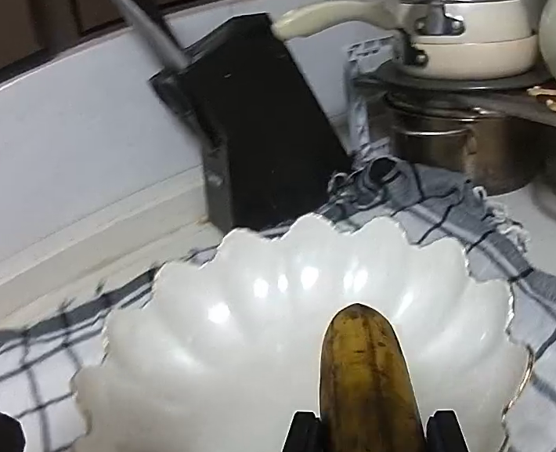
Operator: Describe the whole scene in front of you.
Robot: A browning banana is between my gripper's fingers, over a white dish with a scalloped edge. The dish rests on a checked cloth, with a black block behind it against a pale wall. Pots and pans are stacked at the upper right.
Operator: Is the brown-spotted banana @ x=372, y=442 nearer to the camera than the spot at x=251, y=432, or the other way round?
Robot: It's the brown-spotted banana @ x=372, y=442.
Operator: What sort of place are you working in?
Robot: A kitchen counter.
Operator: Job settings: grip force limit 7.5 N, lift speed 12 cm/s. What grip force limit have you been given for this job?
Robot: My grip force limit is 7.5 N.
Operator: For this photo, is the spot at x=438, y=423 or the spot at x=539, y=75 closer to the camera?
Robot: Looks like the spot at x=438, y=423.
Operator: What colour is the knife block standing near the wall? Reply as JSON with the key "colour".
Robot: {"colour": "black"}
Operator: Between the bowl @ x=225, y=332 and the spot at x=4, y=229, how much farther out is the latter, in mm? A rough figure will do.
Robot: About 133mm further away.
